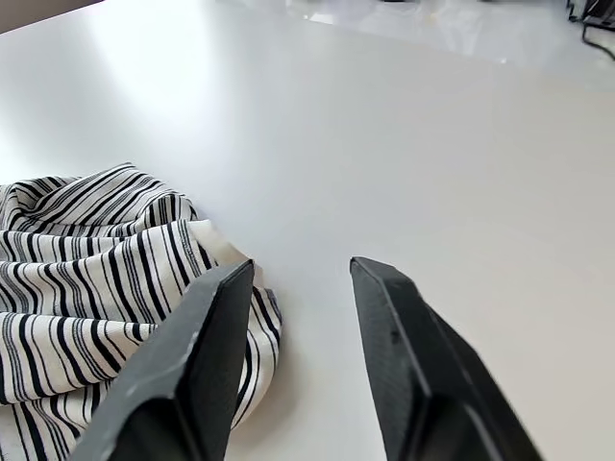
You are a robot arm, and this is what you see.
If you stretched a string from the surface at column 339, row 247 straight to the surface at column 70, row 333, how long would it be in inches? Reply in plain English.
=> Straight line: 6.8 inches.
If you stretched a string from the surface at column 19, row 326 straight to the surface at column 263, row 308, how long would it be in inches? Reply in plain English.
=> Straight line: 5.5 inches.
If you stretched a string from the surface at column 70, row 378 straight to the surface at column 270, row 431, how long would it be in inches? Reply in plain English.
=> Straight line: 4.5 inches.
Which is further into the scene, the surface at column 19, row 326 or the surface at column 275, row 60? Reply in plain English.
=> Probably the surface at column 275, row 60.
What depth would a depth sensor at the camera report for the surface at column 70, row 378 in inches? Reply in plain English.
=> 6.3 inches, roughly.
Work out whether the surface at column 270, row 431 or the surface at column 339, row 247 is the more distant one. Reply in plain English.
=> The surface at column 339, row 247 is deeper.
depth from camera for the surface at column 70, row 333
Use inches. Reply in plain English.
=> The camera is 6.5 inches from the surface at column 70, row 333.
